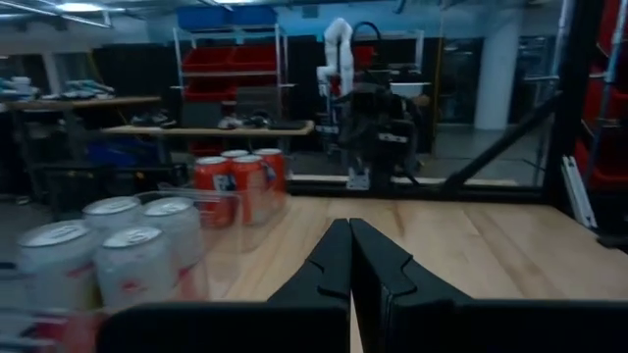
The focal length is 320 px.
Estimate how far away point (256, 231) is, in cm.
57.8
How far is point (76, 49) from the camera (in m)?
3.989
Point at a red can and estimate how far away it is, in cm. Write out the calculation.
Location: (247, 167)
Edges: (245, 156), (258, 222)
Size in pixels = sqrt((258 - 245)^2 + (222 - 156)^2) = 67 px
True size: about 12.4 cm
Depth = focal length * true size / size in pixels = 320 * 12.4 / 67 = 59.2 cm
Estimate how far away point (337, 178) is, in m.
0.848
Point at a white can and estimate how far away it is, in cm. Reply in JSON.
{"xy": [135, 270], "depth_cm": 26.8}
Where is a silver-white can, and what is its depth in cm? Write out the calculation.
Location: (171, 214)
Edges: (159, 199), (202, 256)
Size in pixels = sqrt((202 - 159)^2 + (256 - 199)^2) = 71 px
True size: about 8.1 cm
Depth = focal length * true size / size in pixels = 320 * 8.1 / 71 = 36.5 cm
